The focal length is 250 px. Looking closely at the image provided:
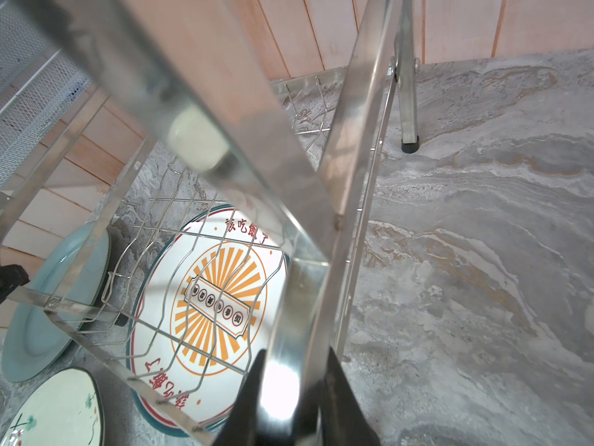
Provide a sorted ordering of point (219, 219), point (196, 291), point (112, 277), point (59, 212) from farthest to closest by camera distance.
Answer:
point (59, 212), point (112, 277), point (219, 219), point (196, 291)

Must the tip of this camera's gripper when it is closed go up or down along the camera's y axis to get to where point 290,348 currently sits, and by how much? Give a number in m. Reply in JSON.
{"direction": "up", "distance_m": 0.020}

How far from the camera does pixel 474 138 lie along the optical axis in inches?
8.82

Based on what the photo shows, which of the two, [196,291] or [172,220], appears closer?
[196,291]

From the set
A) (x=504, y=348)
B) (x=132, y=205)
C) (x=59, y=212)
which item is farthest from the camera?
(x=59, y=212)

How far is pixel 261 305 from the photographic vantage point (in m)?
0.240

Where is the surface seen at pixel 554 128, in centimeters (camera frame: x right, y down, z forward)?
(20.7, -7.1, 19.9)

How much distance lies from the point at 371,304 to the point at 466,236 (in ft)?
0.289

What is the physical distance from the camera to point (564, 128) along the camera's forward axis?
196 millimetres

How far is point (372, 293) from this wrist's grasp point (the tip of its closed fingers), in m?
0.125

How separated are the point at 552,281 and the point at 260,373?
198mm

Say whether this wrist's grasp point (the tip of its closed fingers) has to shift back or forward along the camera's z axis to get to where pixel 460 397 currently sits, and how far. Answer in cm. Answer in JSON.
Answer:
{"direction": "forward", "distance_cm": 6.0}

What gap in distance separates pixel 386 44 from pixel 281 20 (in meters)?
0.352

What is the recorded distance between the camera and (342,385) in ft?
0.213

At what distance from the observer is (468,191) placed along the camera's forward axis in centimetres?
20.7

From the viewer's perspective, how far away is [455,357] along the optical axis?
165mm

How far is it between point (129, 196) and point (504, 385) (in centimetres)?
55.0

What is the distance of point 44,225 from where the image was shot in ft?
1.667

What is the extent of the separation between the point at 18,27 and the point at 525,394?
2.180 feet

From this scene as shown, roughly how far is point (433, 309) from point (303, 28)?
1.243 ft

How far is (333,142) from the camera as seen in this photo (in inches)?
3.17

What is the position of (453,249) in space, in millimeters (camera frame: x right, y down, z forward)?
(121, 19, 193)

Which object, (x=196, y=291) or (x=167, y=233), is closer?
(x=196, y=291)

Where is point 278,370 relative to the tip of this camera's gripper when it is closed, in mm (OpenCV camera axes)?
(-5, -15, -33)

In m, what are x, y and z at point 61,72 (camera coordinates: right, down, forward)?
(-0.376, -0.224, 0.393)

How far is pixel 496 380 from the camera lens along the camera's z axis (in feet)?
0.498

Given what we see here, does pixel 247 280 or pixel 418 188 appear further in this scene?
pixel 247 280
